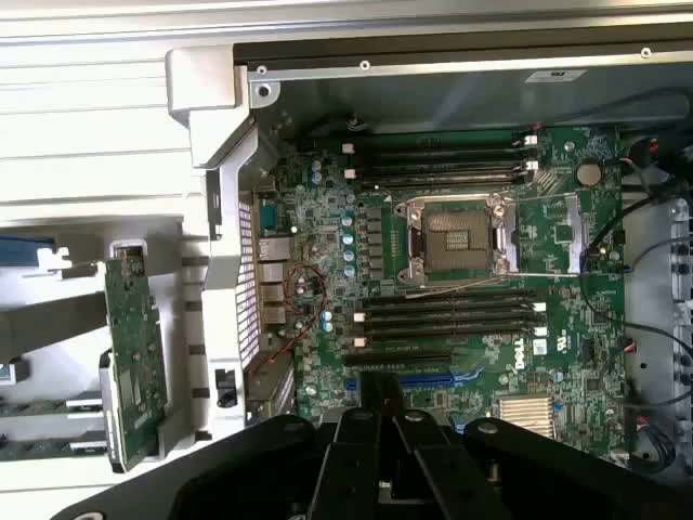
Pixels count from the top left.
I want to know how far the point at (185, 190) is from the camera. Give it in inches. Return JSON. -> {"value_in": 14.9}
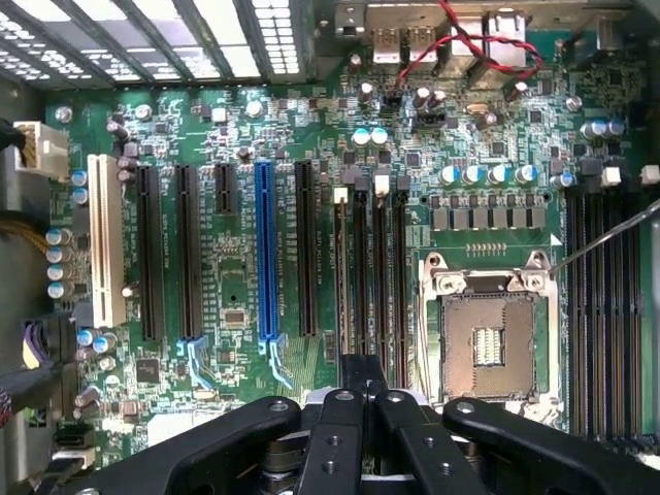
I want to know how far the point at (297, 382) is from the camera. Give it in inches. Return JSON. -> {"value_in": 8.5}
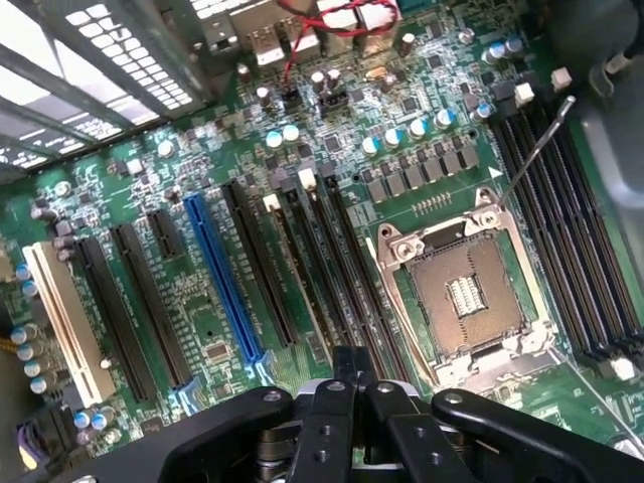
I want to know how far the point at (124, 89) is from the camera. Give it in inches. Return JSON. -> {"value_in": 6.3}
